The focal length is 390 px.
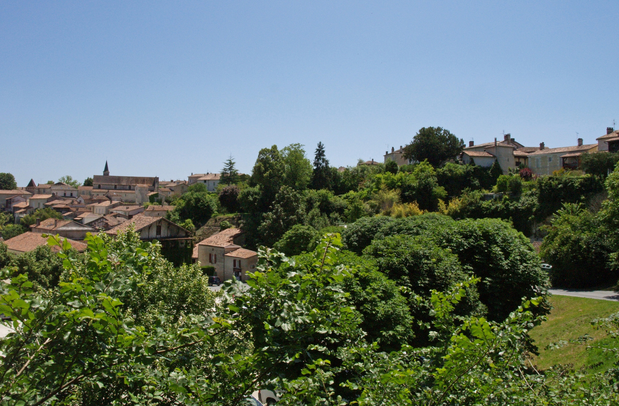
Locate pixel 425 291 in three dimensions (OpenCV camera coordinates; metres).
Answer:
(4.33, 3.30, 14.47)

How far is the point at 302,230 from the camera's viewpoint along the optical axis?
38.1 metres

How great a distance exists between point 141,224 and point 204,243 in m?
9.54

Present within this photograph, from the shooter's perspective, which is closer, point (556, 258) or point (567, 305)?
point (567, 305)

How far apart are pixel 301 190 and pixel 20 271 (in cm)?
3401

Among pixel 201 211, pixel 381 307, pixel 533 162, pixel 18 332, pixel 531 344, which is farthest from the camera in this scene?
pixel 201 211

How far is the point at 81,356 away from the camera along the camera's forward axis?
11.9ft

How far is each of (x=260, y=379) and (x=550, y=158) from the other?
5588 centimetres

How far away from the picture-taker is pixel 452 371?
4.34 m

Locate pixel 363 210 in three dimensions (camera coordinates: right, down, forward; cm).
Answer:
(637, 87, 4575)

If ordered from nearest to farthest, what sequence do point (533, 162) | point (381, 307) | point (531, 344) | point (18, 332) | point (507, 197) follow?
point (18, 332) < point (381, 307) < point (531, 344) < point (507, 197) < point (533, 162)

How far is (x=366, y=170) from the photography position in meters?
63.6

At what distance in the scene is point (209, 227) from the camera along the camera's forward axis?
58.7 metres

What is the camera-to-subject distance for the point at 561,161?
159ft

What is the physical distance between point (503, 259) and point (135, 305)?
14.1 metres

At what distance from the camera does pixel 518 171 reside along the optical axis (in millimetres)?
47125

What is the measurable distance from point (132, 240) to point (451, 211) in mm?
38341

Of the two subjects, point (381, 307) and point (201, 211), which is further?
point (201, 211)

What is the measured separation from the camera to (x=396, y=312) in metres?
11.5

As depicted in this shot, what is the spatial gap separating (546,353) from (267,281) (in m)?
16.9

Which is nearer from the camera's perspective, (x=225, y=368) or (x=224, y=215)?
(x=225, y=368)

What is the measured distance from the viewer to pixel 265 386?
373 centimetres

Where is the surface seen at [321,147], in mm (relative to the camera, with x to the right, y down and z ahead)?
(1832, -8520, 59969)
